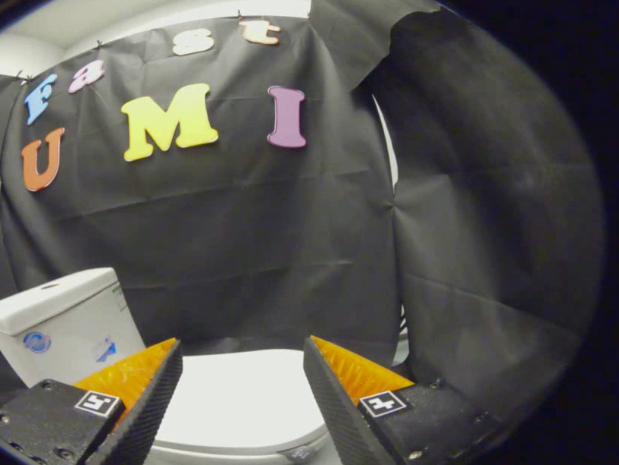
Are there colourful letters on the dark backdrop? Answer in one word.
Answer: Yes
Depth to the point at (205,108), please.
Answer: It's 78.6 centimeters away.
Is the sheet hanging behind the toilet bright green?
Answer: No, the hanging sheet is black.
From where the camera stands, is the white tank located at (63,322) or the point at (137,150) closer?
Answer: The white tank located at (63,322) is nearer.
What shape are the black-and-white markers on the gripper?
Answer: The markers are square.
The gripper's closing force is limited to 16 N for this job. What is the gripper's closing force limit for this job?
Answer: The closing force limit is 16 N.
